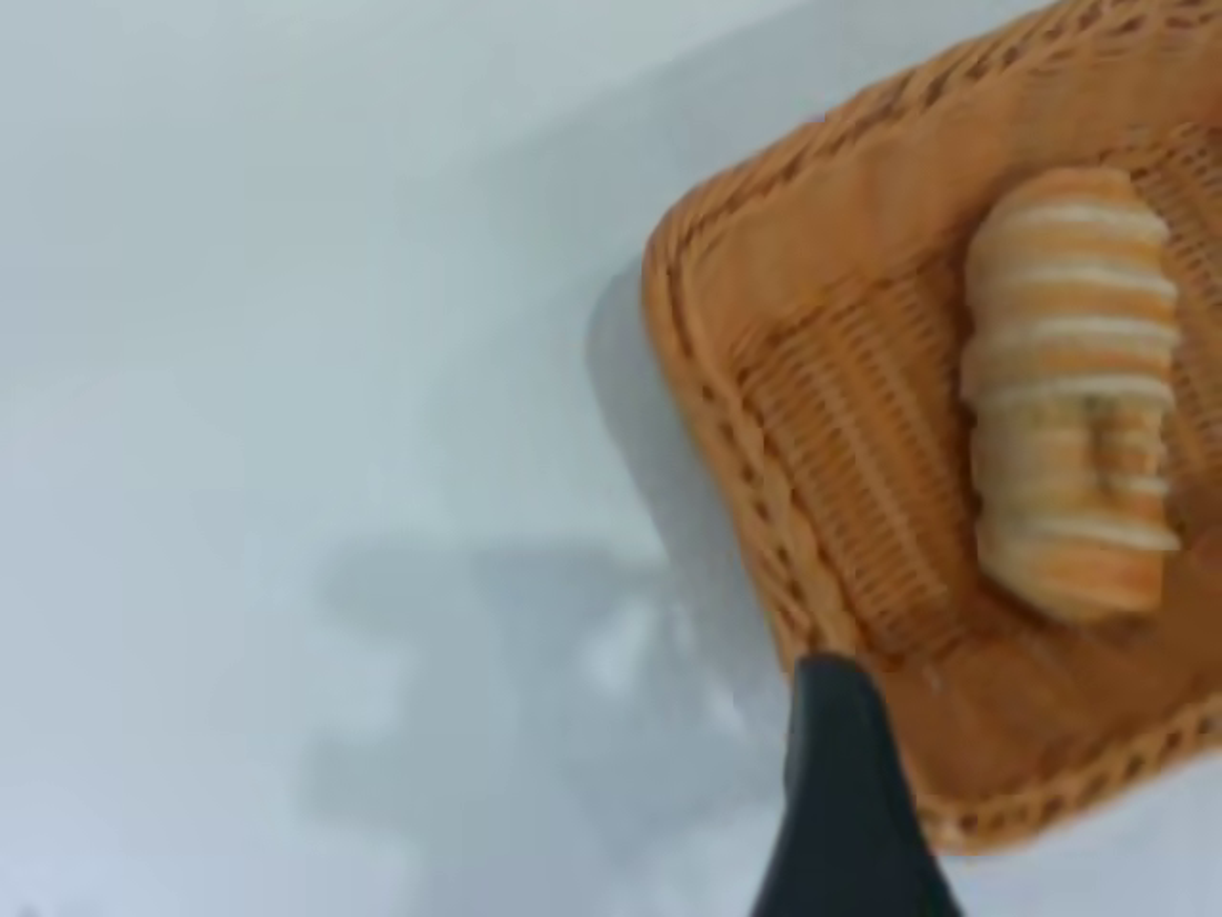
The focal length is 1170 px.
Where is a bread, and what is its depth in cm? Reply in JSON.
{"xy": [1068, 394], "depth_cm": 35.8}
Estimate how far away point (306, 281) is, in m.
0.394
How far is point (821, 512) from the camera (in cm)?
39.1
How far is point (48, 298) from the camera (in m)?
0.384
